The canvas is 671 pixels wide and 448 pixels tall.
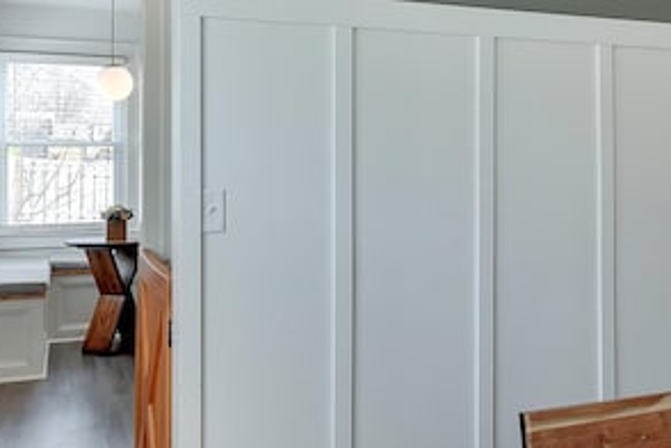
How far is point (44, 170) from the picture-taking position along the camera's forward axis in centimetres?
678

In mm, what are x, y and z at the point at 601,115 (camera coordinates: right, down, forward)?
(921, -374, 2637)

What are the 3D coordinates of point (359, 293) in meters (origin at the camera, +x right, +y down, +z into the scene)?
(0.08, 0.21, 2.44)

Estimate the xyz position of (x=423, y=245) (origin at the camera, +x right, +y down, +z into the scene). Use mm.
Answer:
(282, 67, 2495)

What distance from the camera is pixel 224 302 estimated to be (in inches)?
91.9

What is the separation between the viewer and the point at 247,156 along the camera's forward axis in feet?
7.64

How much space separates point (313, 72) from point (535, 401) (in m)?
1.30

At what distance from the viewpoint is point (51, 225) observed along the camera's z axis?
22.4 ft

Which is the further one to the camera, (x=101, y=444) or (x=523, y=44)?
(x=101, y=444)

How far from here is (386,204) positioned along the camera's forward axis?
96.4 inches

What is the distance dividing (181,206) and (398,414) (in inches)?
36.0

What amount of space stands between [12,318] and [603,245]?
3755mm

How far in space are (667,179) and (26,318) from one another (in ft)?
12.8

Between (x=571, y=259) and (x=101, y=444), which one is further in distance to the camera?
(x=101, y=444)

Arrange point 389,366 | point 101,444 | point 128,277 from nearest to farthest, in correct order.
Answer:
point 389,366 < point 101,444 < point 128,277

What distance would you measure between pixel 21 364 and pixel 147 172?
2.48 metres

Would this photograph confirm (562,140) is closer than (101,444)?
Yes

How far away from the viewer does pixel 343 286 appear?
2415 millimetres

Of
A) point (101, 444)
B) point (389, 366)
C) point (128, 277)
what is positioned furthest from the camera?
point (128, 277)

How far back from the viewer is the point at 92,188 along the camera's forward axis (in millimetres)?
6911

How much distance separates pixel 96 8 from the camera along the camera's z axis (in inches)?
260

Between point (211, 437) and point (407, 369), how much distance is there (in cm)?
60

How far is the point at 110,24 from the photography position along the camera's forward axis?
6.78 meters
